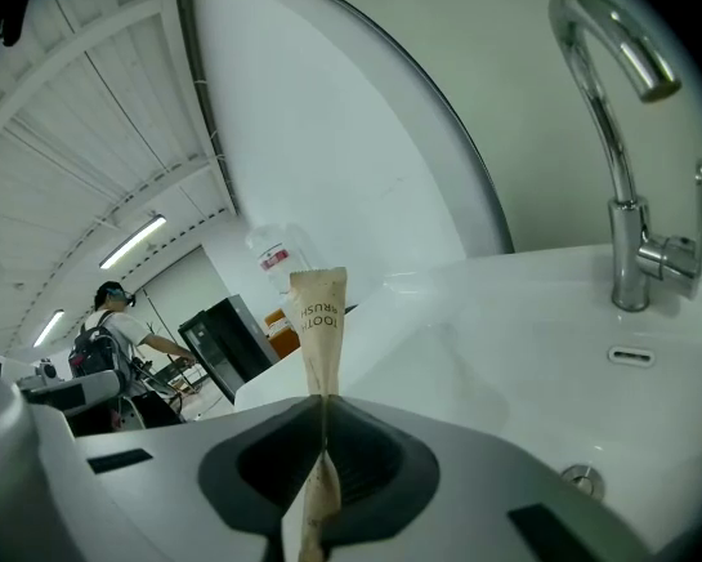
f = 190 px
**Question:** Is it the packet at pixel (318, 329) or the spot at pixel (303, 242) that's closer to the camera?
**Answer:** the packet at pixel (318, 329)

**Question:** Check: the spot at pixel (291, 174) nearer than 50cm to camera? Yes or no?
**Answer:** no

**Question:** Measure how much further back the spot at pixel (231, 377) is relative to the spot at pixel (460, 361). Answer in cm. No need to be exact.
**Answer:** 72cm

**Question:** Where along the depth axis is the spot at pixel (236, 262), counting from the camera? Answer in cm. No need to be exact.
**Answer:** 333cm

**Question:** In this picture, how far from the camera is the spot at pixel (196, 371)? Answer in cm. No need to be exact.
**Answer:** 279cm

**Question:** Estimate how far from the lens the spot at pixel (235, 246) is. Answer in cm. No need to be exact.
**Answer:** 332cm

